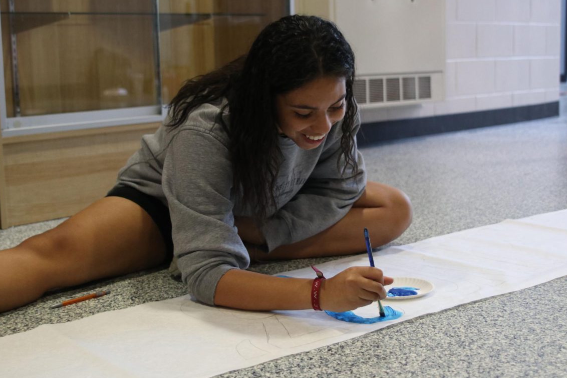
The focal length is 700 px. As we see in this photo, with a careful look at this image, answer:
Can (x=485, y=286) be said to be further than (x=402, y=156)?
No

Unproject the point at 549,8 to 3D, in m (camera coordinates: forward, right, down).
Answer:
(4.41, 1.69, -1.15)

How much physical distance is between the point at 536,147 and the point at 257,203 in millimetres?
2320

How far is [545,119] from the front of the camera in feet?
14.6

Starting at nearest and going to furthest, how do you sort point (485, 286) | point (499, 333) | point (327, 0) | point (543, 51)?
point (499, 333) → point (485, 286) → point (327, 0) → point (543, 51)

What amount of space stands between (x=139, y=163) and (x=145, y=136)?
0.07 meters

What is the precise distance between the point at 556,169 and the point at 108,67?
5.40ft

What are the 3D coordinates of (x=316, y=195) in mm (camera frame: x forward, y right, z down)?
(1491, 70, 14)

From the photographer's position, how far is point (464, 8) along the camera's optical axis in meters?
3.83

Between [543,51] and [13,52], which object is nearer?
[13,52]

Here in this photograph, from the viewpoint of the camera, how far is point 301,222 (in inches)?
57.2

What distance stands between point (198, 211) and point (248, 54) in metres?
0.27

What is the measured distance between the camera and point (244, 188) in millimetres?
1193

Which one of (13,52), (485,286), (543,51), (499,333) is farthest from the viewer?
(543,51)

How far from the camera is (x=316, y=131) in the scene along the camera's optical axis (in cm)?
111

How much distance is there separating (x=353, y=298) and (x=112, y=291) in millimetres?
557

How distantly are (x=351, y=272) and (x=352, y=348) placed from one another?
0.11m

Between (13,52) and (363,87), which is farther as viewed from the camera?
(363,87)

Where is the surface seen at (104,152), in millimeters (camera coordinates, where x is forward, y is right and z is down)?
(2111, -542, -109)

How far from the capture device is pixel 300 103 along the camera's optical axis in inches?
42.7

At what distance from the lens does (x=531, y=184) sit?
2289mm

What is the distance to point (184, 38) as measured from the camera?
7.99 ft

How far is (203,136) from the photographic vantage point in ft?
3.83
